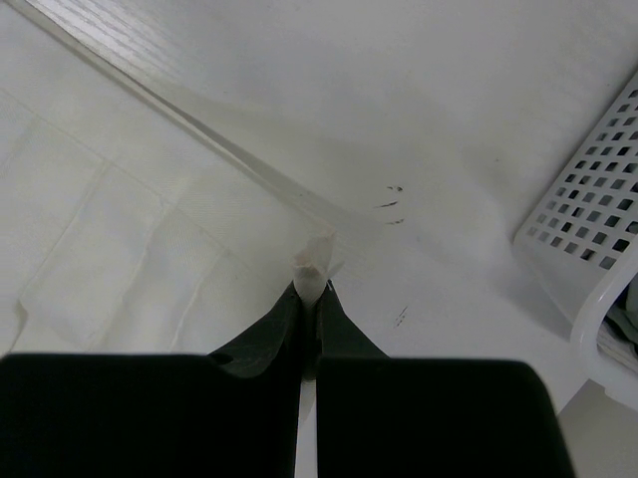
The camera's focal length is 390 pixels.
[request] What depth does the camera see the surface at [230, 358] at?
[reply] About 7.3cm.
[request] Tell which is farther away: the surface at [592, 212] or the surface at [574, 427].
[reply] The surface at [574, 427] lies farther out.
[request] Is the surface at [462, 84] farther from the camera than the surface at [45, 183], or is it the other way around?
[reply] I think the surface at [462, 84].
[request] Looking at this photo, what's the depth of the surface at [473, 66]?
[reply] Roughly 23.2cm.
[request] The surface at [98, 342] — depth?
[reply] 22.5cm or so.
[request] What's the distance between the surface at [462, 84] and the surface at [473, 66]?
[reply] About 1.2cm apart.
[request] The surface at [230, 358] to the surface at [98, 342], how far?
[reply] About 19.5cm.
